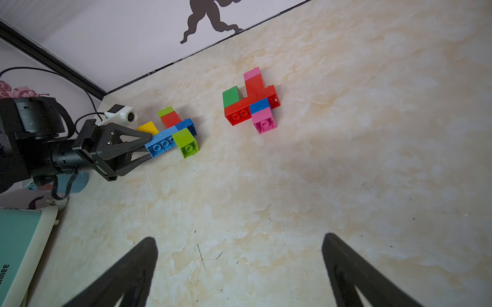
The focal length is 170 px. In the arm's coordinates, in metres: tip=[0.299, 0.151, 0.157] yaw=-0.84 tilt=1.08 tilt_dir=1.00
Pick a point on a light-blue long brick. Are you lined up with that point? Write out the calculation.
Light-blue long brick: pixel (162, 143)
Spot straight below the gripper: (294, 254)
Gap right in the image ~ -0.213 m
Gap up in the image ~ 0.172 m
Image right, in the arm's axes = (cos(yaw), sin(yaw)) = (cos(-0.84), sin(-0.84)) = (0.667, -0.745)
Image up, in the arm's axes = (-sin(yaw), cos(yaw)) = (0.745, 0.667)
Move = gap right * image right + gap up * image up = -0.213 * (0.667, -0.745) + 0.172 * (0.745, 0.667) = (-0.014, 0.273) m
Goal = tip + move = (0.299, 0.151) + (-0.014, 0.273) = (0.285, 0.424) m
Distance to move = sqrt((-0.014)**2 + 0.273**2) = 0.273 m
Lined up (within 0.02 m)? 0.273 >= 0.02, so no
